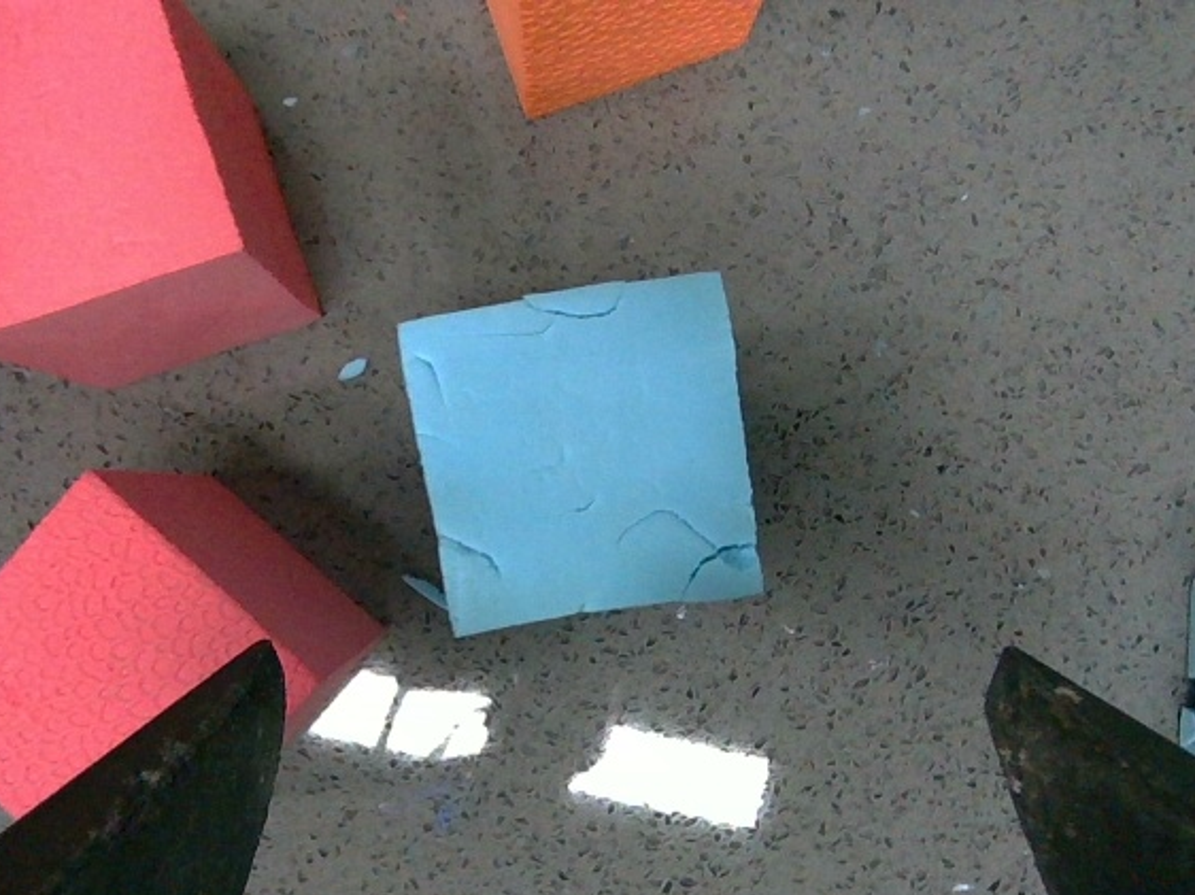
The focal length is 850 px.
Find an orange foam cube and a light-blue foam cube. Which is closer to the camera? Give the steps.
Orange foam cube: pixel (615, 43), depth ≈ 19.2 cm
Light-blue foam cube: pixel (583, 451), depth ≈ 15.5 cm
Compare the depths: 15.5 < 19.2
Closer to the camera: light-blue foam cube
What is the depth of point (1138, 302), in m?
0.22
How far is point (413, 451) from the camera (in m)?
0.21
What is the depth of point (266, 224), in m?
0.18
